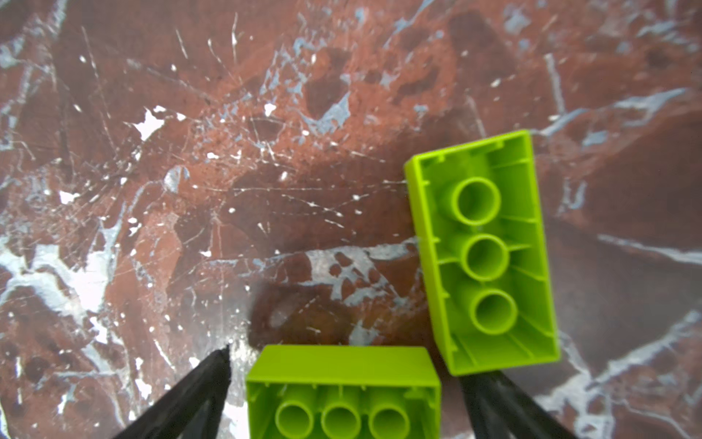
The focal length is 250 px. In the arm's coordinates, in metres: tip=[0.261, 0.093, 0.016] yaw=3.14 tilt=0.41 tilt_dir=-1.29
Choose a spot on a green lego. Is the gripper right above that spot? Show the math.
Green lego: at (344, 391)
Spot straight below the gripper: (338, 362)
Gap right in the picture ≈ 0.003 m
Gap up in the picture ≈ -0.005 m
Picture right, in the arm's axes = (cos(yaw), sin(yaw)) = (cos(3.14), sin(3.14)) = (-1.000, 0.002)
Picture up, in the arm's axes = (-sin(yaw), cos(yaw)) = (-0.002, -1.000)
Move = gap right × picture right + gap up × picture up = 0.003 × (-1.000, 0.002) + (-0.005) × (-0.002, -1.000) = (-0.003, 0.005) m
Goal = tip + move = (0.261, 0.093) + (-0.003, 0.005) = (0.258, 0.098) m
Length of the move = √((-0.003)² + 0.005²) = 0.006 m
Lined up (within 0.02 m)? 0.006 < 0.02, so yes
